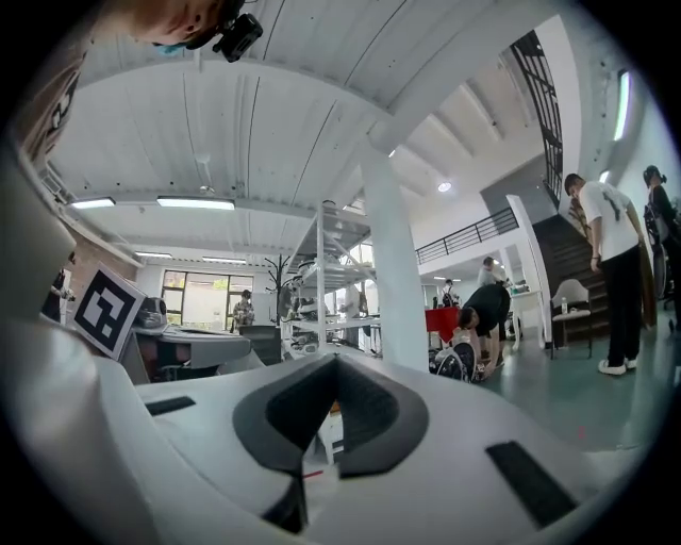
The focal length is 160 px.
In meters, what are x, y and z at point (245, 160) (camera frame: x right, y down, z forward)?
(-1.067, -1.268, 1.459)

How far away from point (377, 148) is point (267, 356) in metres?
2.54

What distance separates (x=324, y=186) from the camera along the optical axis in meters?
2.06

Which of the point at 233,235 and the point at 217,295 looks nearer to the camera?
the point at 233,235

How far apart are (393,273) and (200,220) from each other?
334.9 centimetres

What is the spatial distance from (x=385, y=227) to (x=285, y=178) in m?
1.53

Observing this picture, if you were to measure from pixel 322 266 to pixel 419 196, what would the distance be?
7.04m

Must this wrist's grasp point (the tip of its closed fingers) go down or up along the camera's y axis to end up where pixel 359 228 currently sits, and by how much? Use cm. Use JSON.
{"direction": "up", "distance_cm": 43.8}

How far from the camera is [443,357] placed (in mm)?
1024

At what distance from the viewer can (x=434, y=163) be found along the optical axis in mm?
4611

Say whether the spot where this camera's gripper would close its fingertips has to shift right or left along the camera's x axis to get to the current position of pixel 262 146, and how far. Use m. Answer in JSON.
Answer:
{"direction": "left", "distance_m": 0.801}

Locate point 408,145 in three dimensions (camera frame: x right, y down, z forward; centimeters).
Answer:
(216.3, -394.0, 402.0)

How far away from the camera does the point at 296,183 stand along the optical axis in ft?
6.39

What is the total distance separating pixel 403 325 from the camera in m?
0.93

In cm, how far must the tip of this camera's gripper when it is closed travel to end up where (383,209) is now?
121.7

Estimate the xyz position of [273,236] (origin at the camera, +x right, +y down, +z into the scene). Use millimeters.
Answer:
(-1404, -746, 3291)

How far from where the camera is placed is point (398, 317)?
94.7 cm

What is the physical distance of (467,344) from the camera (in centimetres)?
113.5

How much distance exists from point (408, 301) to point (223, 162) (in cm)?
233.8

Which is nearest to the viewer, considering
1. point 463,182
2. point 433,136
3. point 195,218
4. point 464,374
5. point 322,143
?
point 464,374

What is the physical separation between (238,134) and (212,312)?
469.2cm

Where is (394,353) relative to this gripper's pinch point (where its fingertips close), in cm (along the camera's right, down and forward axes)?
(35.7, 47.0, 81.1)

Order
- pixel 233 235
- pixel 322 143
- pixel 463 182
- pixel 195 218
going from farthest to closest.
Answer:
pixel 463 182
pixel 233 235
pixel 195 218
pixel 322 143

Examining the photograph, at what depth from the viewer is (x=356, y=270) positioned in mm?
1245

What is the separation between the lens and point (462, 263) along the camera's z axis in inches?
192.13

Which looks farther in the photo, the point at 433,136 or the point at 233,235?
the point at 433,136

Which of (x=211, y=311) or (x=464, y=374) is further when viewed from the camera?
(x=211, y=311)
